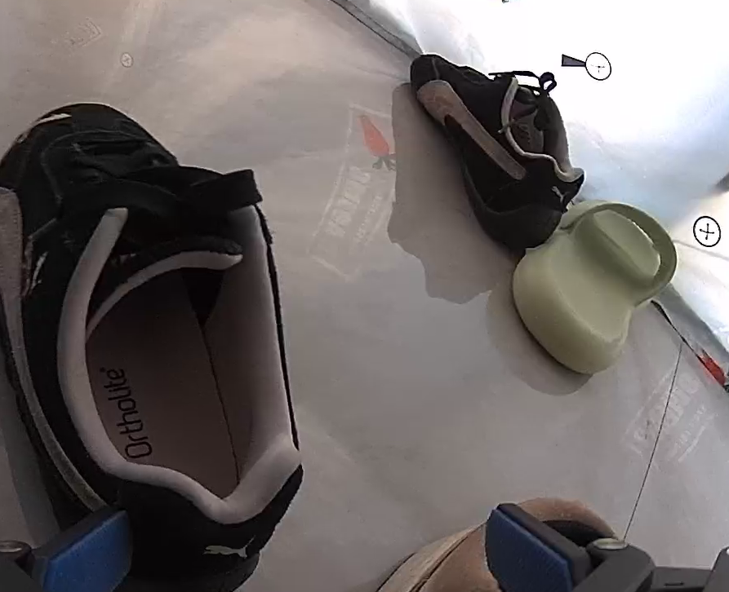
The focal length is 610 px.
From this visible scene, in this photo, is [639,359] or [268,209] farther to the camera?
[639,359]

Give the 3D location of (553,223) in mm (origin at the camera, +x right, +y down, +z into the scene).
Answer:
(141, -56, 439)

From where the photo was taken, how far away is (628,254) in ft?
1.62

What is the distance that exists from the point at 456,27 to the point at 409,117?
14.9 centimetres

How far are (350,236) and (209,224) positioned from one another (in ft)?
0.65

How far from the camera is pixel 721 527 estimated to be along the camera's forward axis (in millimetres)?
399

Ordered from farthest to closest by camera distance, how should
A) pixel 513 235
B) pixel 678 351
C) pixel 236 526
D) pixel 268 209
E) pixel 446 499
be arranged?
pixel 678 351
pixel 513 235
pixel 268 209
pixel 446 499
pixel 236 526

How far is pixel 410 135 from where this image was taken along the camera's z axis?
0.50 metres

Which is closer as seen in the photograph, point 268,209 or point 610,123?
point 268,209

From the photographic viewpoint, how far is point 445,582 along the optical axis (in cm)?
16.7

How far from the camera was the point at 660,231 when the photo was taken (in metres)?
0.46

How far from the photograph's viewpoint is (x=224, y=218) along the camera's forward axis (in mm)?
175

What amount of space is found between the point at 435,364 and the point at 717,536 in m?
0.28

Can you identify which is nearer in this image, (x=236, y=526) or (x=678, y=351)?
(x=236, y=526)

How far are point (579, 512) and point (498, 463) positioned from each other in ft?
0.39

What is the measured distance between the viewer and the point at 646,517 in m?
0.35

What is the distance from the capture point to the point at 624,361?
17.97 inches

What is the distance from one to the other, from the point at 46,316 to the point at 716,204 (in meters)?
0.56

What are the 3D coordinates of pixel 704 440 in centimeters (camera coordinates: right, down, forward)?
(29.8, 11.6, 46.2)

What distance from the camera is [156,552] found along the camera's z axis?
141mm

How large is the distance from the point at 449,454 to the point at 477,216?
222 mm

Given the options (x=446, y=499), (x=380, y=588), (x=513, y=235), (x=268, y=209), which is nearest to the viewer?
(x=380, y=588)

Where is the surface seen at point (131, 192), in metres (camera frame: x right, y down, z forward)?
(-0.066, -0.031, 0.165)
